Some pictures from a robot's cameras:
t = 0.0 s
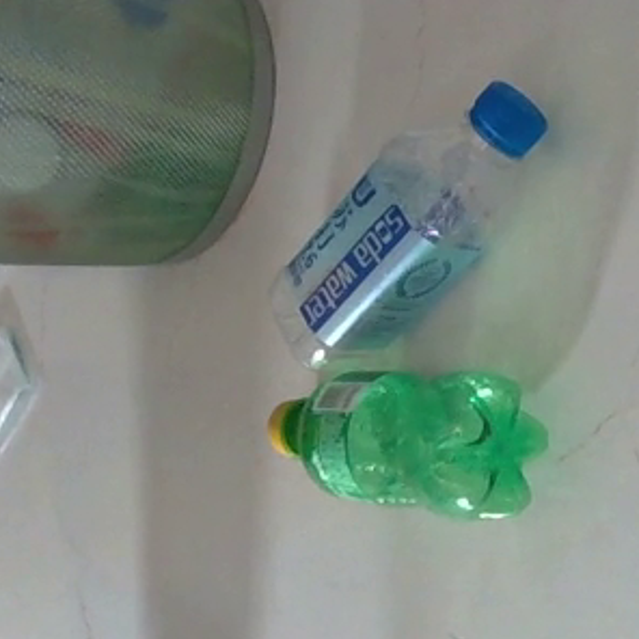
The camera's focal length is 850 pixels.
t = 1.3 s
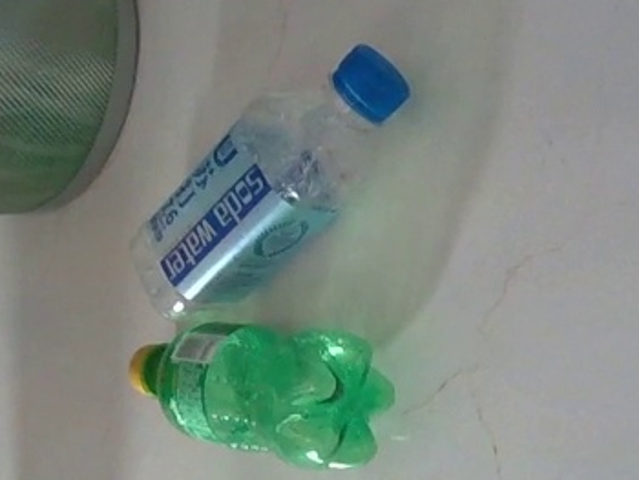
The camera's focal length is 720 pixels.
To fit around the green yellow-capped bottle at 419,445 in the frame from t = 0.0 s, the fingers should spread 6 cm.
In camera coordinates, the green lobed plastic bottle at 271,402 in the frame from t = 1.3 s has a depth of 31 cm.
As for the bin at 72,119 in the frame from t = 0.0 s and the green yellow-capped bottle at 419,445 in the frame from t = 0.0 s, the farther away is the bin.
